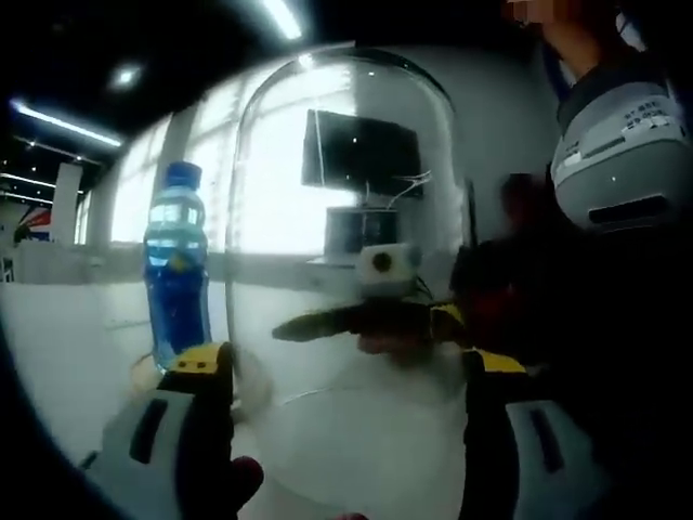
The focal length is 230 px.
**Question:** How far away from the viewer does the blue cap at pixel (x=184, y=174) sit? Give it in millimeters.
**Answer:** 161 mm

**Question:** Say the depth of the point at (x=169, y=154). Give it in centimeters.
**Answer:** 164.0 cm

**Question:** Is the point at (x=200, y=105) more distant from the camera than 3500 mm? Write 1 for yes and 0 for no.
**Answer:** 0

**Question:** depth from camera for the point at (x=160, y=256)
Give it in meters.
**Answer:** 0.140 m

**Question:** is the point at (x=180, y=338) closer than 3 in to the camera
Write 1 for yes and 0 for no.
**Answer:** 0

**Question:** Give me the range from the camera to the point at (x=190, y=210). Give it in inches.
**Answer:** 6.3 in

